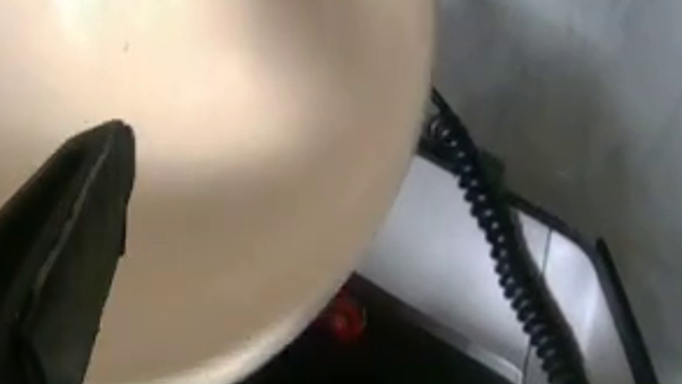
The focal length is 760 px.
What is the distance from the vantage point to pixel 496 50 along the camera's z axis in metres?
0.700

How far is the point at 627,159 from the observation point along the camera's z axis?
2.193ft

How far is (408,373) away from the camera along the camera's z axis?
0.502m

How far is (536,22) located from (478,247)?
0.303m

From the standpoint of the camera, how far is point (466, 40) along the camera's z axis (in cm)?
70.8

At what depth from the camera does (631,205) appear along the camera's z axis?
671 mm

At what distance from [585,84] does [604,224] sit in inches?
4.98

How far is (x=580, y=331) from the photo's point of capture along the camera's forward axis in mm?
459

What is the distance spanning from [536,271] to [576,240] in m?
0.032

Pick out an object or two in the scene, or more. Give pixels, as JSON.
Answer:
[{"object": "bowl", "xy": [70, 52]}]

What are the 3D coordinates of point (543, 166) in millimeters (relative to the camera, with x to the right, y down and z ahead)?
(187, -24, 695)

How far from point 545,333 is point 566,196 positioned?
0.265 metres

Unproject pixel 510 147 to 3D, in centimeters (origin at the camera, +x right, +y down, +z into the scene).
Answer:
(15.9, -4.2, 70.3)

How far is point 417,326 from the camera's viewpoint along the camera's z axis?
0.493 meters

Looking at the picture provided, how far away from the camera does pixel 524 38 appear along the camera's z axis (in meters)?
0.689
